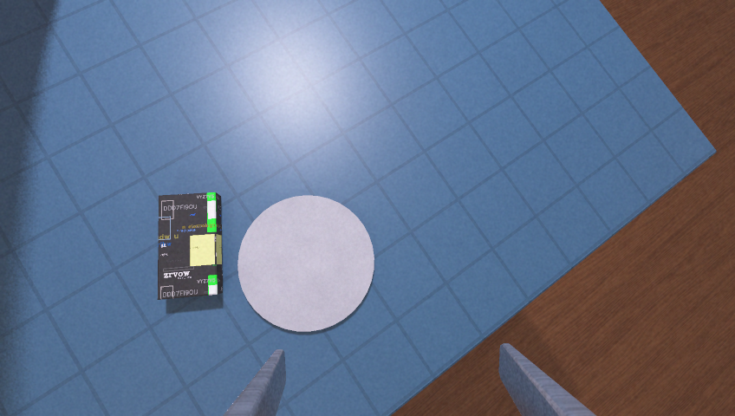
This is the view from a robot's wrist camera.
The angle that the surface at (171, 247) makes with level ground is 0 deg.
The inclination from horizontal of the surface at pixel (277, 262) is 0 deg.
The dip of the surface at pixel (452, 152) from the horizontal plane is 0 deg.
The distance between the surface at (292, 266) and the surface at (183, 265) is 0.069 m.
